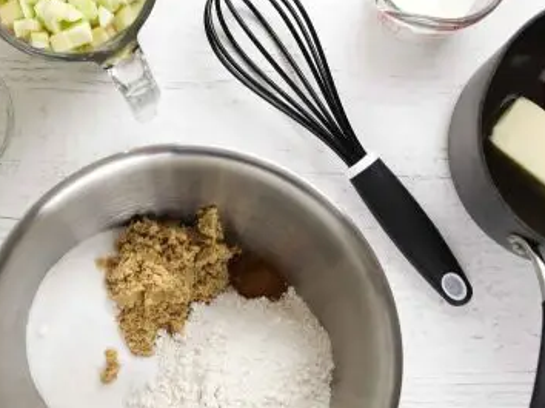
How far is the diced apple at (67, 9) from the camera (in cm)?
70.7
